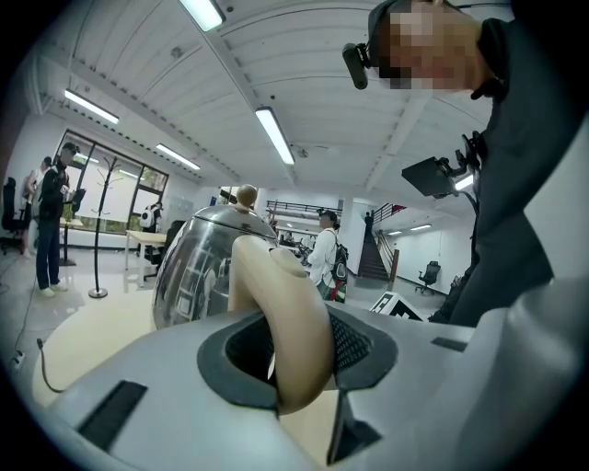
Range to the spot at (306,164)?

2.99 m or so.

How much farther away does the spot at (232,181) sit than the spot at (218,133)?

The spot at (232,181) is farther by 2.23 m.

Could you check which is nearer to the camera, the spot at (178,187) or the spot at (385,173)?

The spot at (385,173) is closest.

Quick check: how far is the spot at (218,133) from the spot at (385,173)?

About 3.55 m.

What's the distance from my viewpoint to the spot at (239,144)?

I'd say 2.54 m.

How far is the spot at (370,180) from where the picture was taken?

That's 2.90 m.

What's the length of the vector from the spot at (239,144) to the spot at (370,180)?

The distance is about 3.01 m.

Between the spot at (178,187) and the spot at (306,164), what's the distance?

That's roughly 4.44 m.

